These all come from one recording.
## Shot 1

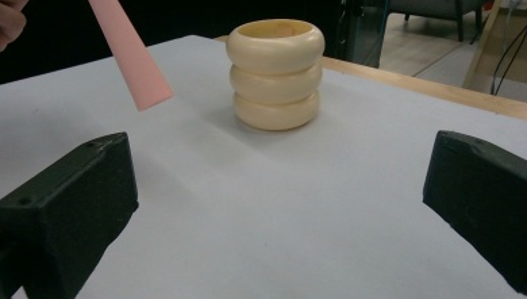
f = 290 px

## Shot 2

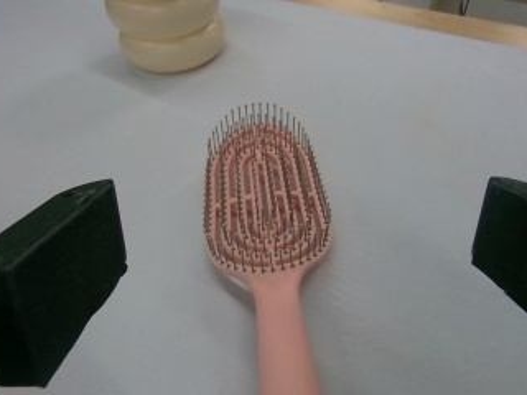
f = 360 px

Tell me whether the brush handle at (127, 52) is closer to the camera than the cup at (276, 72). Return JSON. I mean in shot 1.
{"estimate": true}
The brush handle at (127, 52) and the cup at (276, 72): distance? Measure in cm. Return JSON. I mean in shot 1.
{"estimate_cm": 13.3}
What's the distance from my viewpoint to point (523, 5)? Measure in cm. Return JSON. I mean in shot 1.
{"estimate_cm": 111.8}
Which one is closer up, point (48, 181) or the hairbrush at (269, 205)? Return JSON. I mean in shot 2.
{"estimate": "hairbrush at (269, 205)"}
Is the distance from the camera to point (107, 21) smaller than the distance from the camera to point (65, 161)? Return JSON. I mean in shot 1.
{"estimate": false}
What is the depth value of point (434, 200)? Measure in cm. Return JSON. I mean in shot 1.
{"estimate_cm": 8.9}
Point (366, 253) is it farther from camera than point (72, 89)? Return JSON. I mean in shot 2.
{"estimate": false}
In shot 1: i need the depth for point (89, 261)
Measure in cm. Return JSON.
{"estimate_cm": 6.8}
